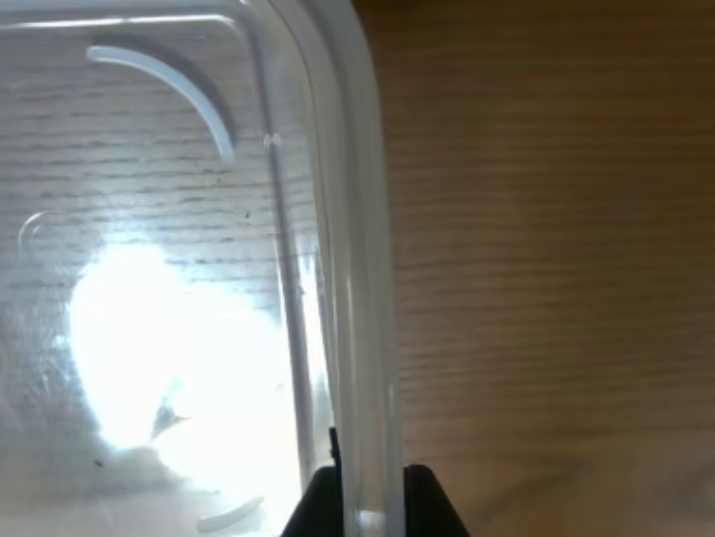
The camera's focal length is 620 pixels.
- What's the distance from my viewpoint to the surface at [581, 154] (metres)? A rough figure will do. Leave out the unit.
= 0.16
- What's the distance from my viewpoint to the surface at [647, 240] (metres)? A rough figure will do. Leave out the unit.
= 0.18
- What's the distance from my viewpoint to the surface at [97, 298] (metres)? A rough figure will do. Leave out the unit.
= 0.16
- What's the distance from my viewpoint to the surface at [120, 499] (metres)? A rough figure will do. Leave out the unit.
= 0.20
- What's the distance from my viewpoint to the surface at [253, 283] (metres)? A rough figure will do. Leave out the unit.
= 0.17
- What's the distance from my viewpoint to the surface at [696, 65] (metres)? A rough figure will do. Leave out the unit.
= 0.16
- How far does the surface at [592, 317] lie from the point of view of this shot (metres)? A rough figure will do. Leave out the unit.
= 0.19
